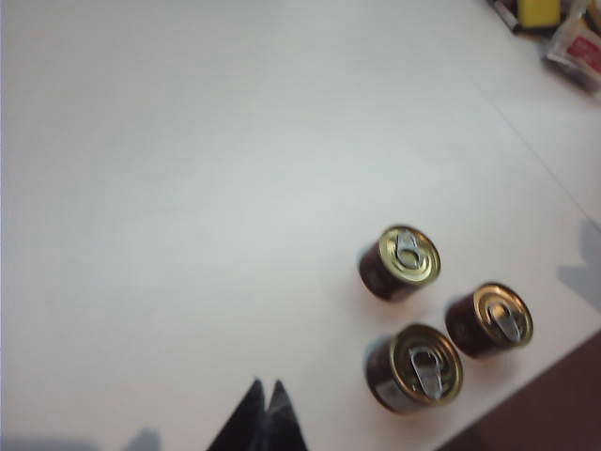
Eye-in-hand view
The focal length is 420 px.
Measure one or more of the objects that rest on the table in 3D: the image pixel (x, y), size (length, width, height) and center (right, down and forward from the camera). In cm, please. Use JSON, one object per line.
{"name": "small tin can", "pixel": [417, 367], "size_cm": [5.2, 5.0, 3.7], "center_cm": [7.5, 10.0, 29.2]}
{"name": "small tin can", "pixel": [403, 259], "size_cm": [5.3, 5.0, 3.6], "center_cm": [7.7, 3.3, 33.9]}

